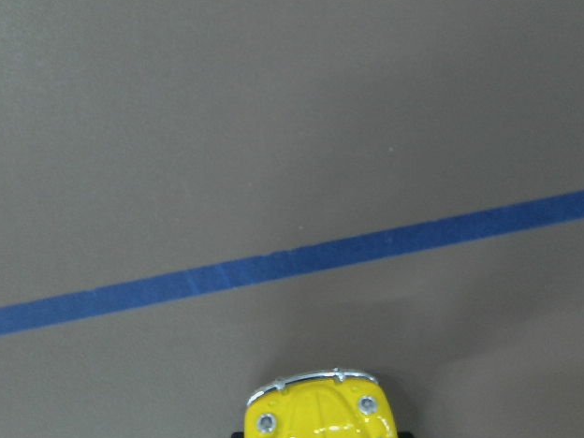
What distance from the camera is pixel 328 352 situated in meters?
0.164

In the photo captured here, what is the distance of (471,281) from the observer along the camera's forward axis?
6.41 inches

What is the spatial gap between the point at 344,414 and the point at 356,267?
5.1 cm

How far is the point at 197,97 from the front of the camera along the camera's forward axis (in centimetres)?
15.8

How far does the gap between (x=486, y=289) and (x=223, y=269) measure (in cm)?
9.9

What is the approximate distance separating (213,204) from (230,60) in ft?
0.172

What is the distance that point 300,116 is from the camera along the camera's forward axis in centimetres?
15.8

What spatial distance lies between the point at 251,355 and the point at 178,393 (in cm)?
3.1

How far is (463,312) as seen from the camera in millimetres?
163

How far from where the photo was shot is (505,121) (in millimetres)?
160

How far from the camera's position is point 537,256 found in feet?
0.534

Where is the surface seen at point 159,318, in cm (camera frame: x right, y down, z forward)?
(-5.0, 3.7, 16.2)

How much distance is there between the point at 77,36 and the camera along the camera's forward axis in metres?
0.156

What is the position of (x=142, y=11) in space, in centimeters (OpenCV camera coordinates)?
(-5.4, -7.5, 15.6)

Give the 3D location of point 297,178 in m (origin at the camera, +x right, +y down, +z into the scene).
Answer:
(0.002, -0.015, 0.160)

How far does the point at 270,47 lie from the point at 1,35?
9.7cm

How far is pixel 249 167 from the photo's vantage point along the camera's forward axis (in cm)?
15.9

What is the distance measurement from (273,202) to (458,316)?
0.081m
